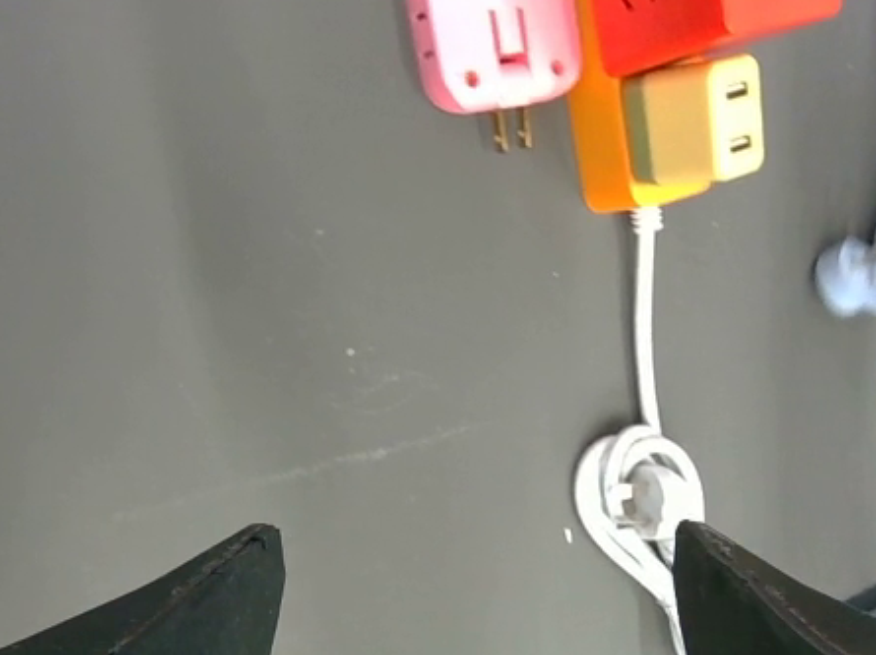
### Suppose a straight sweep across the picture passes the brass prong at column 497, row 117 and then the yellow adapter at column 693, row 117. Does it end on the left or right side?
right

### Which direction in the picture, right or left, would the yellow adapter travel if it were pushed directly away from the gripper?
right

